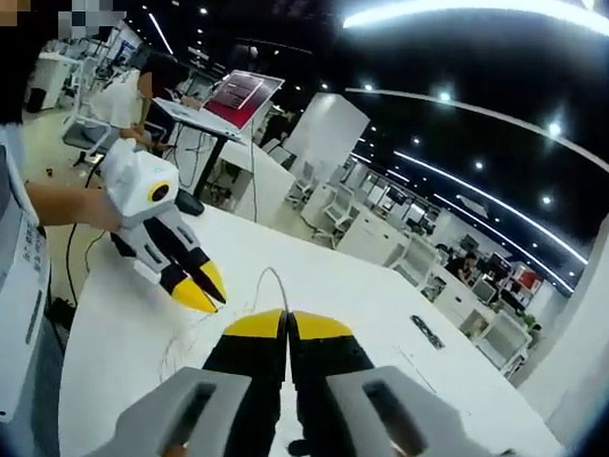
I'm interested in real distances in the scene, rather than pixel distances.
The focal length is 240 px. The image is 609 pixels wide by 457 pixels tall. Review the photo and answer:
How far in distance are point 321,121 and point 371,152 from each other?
5.245ft

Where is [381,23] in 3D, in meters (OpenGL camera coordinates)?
(1.010, 2.458, -2.028)

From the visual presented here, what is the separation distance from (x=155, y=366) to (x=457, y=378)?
2.289 ft

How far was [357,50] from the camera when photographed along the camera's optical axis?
290.2cm

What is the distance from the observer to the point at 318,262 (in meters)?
0.704

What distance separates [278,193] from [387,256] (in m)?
1.447

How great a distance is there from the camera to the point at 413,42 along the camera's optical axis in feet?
6.756

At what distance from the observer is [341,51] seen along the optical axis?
3.150 m

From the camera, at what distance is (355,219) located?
3.299 meters

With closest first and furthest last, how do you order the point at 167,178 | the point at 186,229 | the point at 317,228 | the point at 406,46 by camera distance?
the point at 167,178 < the point at 186,229 < the point at 406,46 < the point at 317,228

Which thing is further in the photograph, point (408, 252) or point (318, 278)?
point (408, 252)

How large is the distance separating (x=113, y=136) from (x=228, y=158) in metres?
1.006

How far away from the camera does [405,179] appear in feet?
17.931

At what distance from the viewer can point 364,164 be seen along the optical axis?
5574 mm

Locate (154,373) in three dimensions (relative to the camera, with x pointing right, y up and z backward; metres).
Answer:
(-0.144, -0.149, -0.173)

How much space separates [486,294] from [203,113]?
449.4 cm

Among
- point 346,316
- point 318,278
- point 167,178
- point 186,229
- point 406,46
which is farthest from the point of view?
point 406,46

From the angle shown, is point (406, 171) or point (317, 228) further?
point (406, 171)

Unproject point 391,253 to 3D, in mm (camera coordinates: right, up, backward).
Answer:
(1009, -300, -2657)

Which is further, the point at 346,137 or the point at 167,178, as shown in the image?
the point at 346,137

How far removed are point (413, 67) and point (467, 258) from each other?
11.682 ft

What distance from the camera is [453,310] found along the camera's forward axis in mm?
1915

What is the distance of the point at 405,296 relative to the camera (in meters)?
0.877
